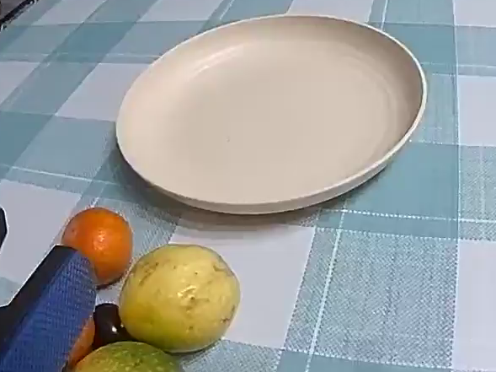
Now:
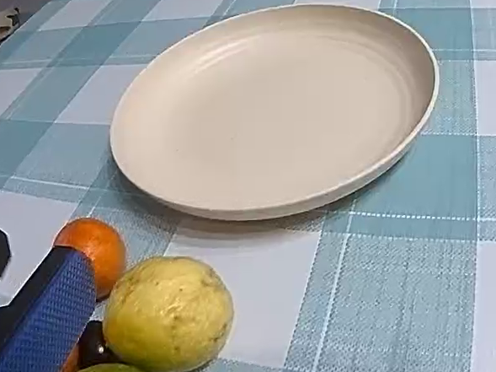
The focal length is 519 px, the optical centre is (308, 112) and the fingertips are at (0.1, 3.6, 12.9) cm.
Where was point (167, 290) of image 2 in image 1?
[184, 274]
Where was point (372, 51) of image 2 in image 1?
[363, 63]
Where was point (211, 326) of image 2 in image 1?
[222, 308]
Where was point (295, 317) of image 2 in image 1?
[292, 303]
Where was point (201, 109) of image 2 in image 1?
[200, 109]
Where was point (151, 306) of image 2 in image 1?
[169, 288]
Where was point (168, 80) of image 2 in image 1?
[171, 80]
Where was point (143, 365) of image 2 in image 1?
[158, 343]
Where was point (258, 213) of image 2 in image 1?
[258, 208]
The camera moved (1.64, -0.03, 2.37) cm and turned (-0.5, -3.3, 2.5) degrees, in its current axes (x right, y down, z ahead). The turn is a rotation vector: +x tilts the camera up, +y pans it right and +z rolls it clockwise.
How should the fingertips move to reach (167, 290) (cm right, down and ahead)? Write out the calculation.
Match in image 1: (184, 274)
Lens distortion: large, but it mostly cancels out here
Without the rotation = (184, 274) rotated by (0.5, 3.3, -2.5) degrees = (222, 272)
Parallax in x = 222 − 167 = 55 px
Pixels from centre = 222 − 308 = -86 px
Depth = (focal length × move right − pixels from centre × move ahead) ÷ parallax = (519 × 1.64 − (-86) × 2.37) ÷ 55 = (851.16 − (-203.82)) ÷ 55 = 1054.98 ÷ 55 = 19.2 cm
Right of the camera ≈ -5.6 cm
Down from the camera ≈ 7.1 cm
From the fingertips = (right, down, depth) − fingertips = (-5.6, 7.1, 19.2) − (0.1, 3.6, 12.9) = (-5.7, 3.5, 6.3) cm
If I closed now, would that point be between the fingertips? no
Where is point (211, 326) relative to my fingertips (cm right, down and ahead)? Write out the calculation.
Match in image 1: (222, 308)
Lens distortion: large, but it mostly cancels out here
Without the rotation = (222, 308) rotated by (0.5, 3.3, -2.5) degrees = (261, 304)
Parallax in x = 261 − 211 = 50 px
Pixels from centre = 261 − 308 = -47 px
Depth = (focal length × move right − pixels from centre × move ahead) ÷ parallax = (519 × 1.64 − (-47) × 2.37) ÷ 50 = (851.16 − (-111.39)) ÷ 50 = 962.55 ÷ 50 = 19.3 cm
Right of the camera ≈ -3.8 cm
Down from the camera ≈ 8.5 cm
From the fingertips = (right, down, depth) − fingertips = (-3.8, 8.5, 19.3) − (0.1, 3.6, 12.9) = (-3.9, 4.9, 6.4) cm
If I closed now, would that point be between the fingertips? no
